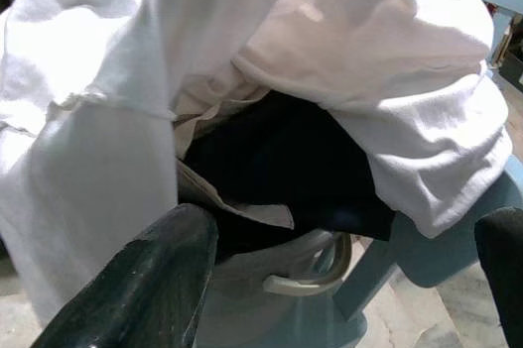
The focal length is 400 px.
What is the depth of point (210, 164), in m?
0.296
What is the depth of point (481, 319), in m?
0.965
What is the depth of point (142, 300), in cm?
6.2
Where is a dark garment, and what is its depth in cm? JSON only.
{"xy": [281, 152], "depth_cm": 30.2}
